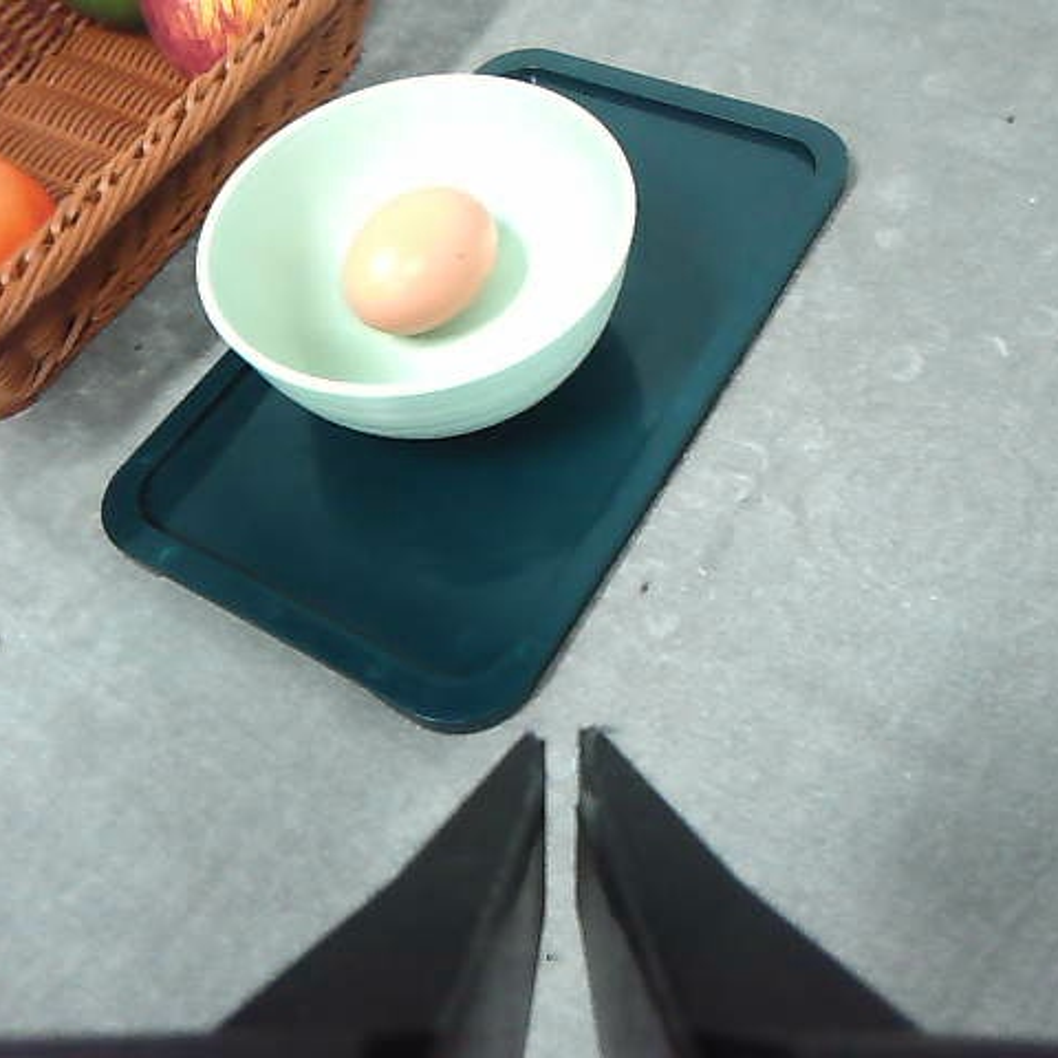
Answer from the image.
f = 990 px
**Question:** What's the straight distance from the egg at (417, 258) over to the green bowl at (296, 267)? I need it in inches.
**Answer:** about 1.6 in

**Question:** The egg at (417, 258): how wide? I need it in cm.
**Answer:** about 5.4 cm

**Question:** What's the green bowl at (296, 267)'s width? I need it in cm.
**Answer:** about 12.4 cm

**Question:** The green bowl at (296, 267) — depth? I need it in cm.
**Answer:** about 32.1 cm

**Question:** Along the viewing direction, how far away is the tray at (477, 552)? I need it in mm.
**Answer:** about 310 mm

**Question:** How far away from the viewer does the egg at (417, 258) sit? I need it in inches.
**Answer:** about 12.4 in

